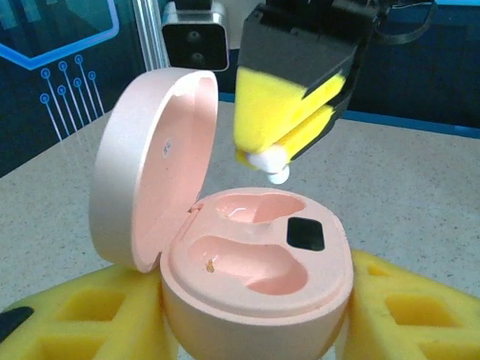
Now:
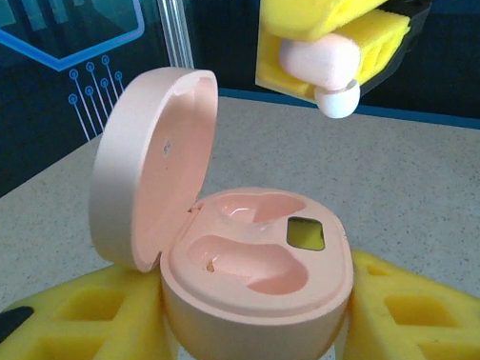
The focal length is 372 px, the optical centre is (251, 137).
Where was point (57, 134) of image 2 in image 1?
[28, 134]
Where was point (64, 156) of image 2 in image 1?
[35, 156]
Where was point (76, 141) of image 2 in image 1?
[47, 141]
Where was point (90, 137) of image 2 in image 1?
[63, 137]
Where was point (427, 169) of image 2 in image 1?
[391, 170]
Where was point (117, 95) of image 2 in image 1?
[91, 95]
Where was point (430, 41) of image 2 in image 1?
[396, 48]
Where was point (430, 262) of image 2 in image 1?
[391, 259]
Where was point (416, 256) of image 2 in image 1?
[378, 254]
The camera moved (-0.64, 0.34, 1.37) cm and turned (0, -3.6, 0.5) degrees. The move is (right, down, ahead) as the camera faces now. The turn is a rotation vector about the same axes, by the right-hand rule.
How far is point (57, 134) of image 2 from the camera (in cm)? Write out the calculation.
Same point in image 1: (28, 134)
Lens distortion: small
Without the rotation = (28, 134) rotated by (0, 3.6, -0.5) degrees = (59, 136)
Shift in x = 59 - 57 = 2 px, too small to triangulate
Estimated depth ~ 62.9 cm
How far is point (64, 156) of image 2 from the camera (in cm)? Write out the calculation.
Same point in image 1: (35, 156)
Lens distortion: small
Without the rotation = (35, 156) rotated by (0, 3.6, -0.5) degrees = (65, 157)
Shift in x = 65 - 64 = 1 px, too small to triangulate
Estimated depth ~ 64.6 cm
